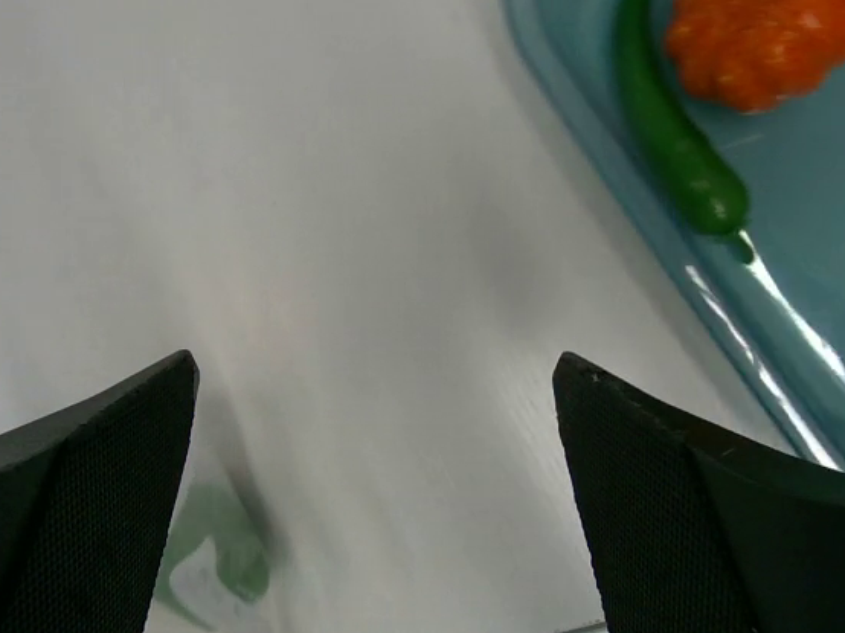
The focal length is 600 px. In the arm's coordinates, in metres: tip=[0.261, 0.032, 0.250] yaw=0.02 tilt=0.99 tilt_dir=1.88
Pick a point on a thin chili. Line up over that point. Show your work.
Thin chili: pixel (665, 106)
Where the gripper would land: (530, 369)
Gap right in the picture ≈ 0.079 m
Gap up in the picture ≈ 0.139 m
Picture right, in the arm's axes = (cos(yaw), sin(yaw)) = (cos(0.02), sin(0.02)) = (1.000, 0.020)
Picture up, in the arm's axes = (-sin(yaw), cos(yaw)) = (-0.020, 1.000)
Move = gap right · picture right + gap up · picture up = 0.079 · (1.000, 0.020) + 0.139 · (-0.020, 1.000) = (0.076, 0.141) m
New position = tip + move = (0.261, 0.032) + (0.076, 0.141) = (0.337, 0.173) m
Distance to move = √(0.076² + 0.141²) = 0.160 m
Lined up before moving (within 0.02 m)? 0.160 ≥ 0.02, so no
